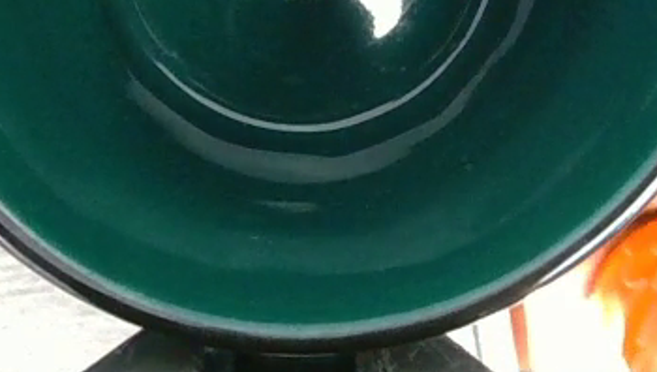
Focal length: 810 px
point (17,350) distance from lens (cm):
31.5
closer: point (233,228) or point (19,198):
point (19,198)
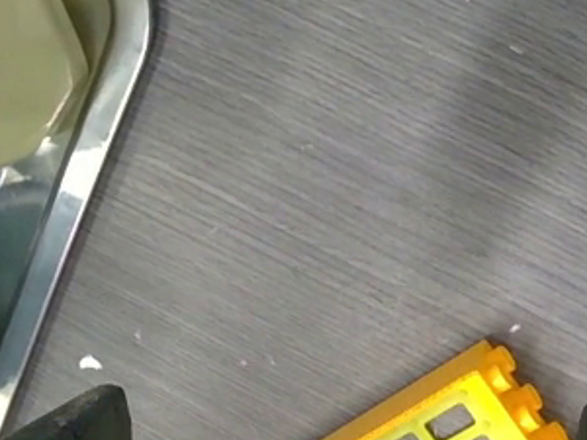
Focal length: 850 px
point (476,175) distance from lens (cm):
27.6
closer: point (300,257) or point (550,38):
point (550,38)
